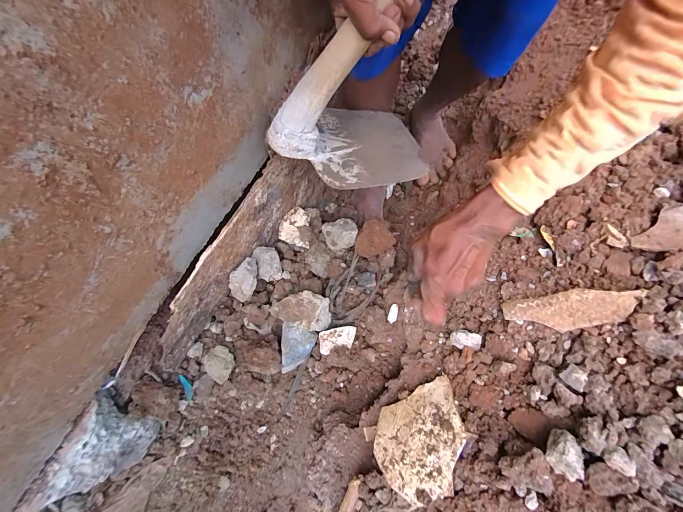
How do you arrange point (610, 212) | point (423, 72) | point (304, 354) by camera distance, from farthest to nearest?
point (423, 72)
point (304, 354)
point (610, 212)

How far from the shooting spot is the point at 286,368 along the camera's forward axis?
2.040ft

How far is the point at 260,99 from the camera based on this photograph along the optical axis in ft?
1.553

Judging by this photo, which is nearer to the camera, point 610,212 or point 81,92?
point 81,92

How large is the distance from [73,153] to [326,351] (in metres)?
0.472

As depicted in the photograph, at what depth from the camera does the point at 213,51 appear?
0.361 m

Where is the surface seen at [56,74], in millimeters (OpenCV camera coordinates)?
(-220, -140, 244)

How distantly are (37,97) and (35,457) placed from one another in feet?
1.502

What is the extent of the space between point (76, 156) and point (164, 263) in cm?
20.0

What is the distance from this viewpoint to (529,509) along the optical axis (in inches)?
12.34

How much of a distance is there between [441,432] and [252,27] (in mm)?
552

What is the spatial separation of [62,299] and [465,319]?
0.503m

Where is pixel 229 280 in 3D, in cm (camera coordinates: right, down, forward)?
(-21.4, 4.8, 60.7)

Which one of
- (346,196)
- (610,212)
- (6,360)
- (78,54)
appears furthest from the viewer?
(346,196)

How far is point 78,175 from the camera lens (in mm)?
294

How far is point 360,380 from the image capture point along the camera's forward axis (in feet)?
1.920

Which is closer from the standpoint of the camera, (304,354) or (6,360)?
(6,360)

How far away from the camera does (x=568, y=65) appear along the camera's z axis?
0.634m

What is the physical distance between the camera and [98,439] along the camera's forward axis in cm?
48.4

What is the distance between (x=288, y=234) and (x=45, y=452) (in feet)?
1.591

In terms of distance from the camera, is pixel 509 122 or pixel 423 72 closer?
pixel 509 122

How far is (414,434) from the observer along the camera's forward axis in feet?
1.312

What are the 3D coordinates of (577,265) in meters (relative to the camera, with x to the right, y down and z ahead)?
(0.306, 0.012, 0.410)
